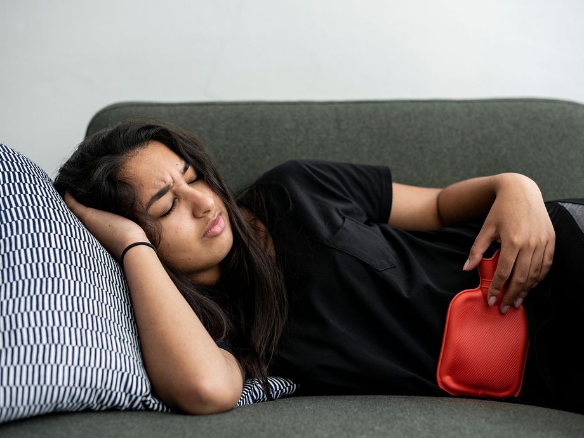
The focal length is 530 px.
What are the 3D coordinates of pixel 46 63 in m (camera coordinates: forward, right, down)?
(1.66, -0.77, -0.49)

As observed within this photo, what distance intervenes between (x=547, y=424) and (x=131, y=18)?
1.56m

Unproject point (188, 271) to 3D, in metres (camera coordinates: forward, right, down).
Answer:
(1.10, -0.22, 0.11)

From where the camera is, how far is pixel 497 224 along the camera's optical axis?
1093mm

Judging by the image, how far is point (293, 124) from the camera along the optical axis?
1.40 m

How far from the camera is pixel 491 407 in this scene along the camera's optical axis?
90 centimetres

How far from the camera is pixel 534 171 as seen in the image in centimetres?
135

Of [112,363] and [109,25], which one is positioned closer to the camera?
[112,363]

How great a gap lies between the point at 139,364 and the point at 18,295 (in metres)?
0.21

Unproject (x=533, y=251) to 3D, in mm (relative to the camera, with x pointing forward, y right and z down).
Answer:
(1034, 467, 62)

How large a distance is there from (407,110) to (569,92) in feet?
2.49

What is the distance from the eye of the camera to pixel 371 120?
55.5 inches

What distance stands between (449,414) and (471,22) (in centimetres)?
136

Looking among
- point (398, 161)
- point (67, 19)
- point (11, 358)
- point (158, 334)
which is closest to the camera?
point (11, 358)

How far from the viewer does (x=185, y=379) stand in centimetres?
83

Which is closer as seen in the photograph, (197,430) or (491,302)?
(197,430)

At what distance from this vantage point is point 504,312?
1037 millimetres

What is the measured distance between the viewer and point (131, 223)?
1.02 meters

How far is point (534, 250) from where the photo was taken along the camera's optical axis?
104 cm

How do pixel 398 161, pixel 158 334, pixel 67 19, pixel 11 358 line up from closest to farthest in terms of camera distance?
1. pixel 11 358
2. pixel 158 334
3. pixel 398 161
4. pixel 67 19

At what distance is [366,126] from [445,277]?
0.48 m

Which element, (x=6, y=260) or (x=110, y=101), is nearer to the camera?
(x=6, y=260)

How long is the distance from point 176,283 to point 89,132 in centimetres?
59
